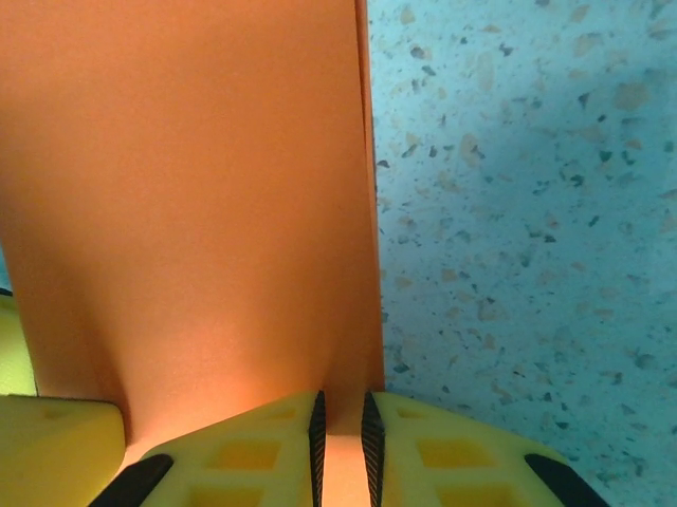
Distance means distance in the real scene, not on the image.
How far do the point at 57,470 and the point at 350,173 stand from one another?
0.08 m

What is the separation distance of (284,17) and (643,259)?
7.4 centimetres

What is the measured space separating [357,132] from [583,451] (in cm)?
7.3

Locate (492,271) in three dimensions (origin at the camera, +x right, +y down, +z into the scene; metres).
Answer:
(0.028, 0.003, 0.076)

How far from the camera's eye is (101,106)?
8.8 centimetres

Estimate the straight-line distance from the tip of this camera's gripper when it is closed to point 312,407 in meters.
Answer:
0.02

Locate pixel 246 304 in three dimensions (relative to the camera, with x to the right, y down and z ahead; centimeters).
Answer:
(-2.1, 1.0, 9.2)

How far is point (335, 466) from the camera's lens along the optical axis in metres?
0.10

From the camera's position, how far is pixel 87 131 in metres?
0.09

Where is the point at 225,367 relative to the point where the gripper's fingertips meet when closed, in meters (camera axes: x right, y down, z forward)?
(-0.028, -0.009, 0.005)

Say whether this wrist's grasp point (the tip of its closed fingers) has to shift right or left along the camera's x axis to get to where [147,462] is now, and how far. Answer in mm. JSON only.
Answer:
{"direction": "left", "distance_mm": 30}

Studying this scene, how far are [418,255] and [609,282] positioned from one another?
33mm

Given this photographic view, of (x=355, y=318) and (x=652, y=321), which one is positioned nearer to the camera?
(x=652, y=321)

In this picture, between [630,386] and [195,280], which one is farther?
[195,280]

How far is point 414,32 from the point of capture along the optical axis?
73 millimetres

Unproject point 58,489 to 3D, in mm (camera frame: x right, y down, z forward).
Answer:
(-53, 44, 77)

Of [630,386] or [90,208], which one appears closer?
[630,386]

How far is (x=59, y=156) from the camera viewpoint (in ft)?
0.31

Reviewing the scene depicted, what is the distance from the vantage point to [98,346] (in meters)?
0.11

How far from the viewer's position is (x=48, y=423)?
8.0 centimetres

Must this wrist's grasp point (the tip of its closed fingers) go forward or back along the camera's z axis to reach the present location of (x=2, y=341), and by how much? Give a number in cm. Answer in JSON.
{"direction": "forward", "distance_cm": 2.5}

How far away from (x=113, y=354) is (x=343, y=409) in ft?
0.20

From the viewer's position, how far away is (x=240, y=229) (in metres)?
0.09

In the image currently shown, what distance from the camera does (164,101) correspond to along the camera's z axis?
0.08m

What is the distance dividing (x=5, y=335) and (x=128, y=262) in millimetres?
54
